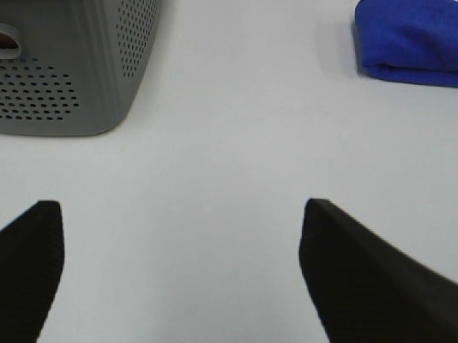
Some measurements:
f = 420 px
the towel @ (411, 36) L/R of the gripper	Right
estimated depth of the towel	46cm
